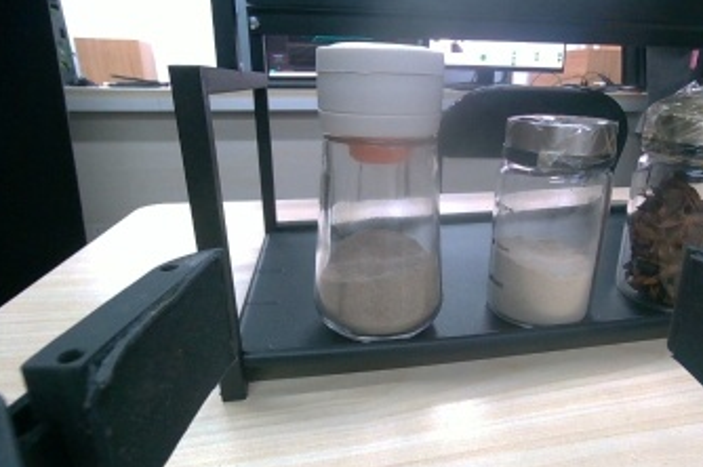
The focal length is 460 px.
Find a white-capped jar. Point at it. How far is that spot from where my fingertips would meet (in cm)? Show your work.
Where the fingertips would meet: at (445, 265), depth: about 11.4 cm
White-capped jar: at (377, 192), depth: about 23.3 cm
Ahead = object depth - fingertip depth = 23.3 - 11.4 = 11.9 cm
Right of the fingertips: about -2.4 cm
Down from the fingertips: about -2.9 cm
Distance = sqrt(ahead^2 + right^2 + down^2) = sqrt(11.9^2 + (-2.4)^2 + (-2.9)^2) = 12.5 cm
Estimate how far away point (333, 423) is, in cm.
22.6
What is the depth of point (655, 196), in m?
0.311
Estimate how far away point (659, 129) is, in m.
0.305
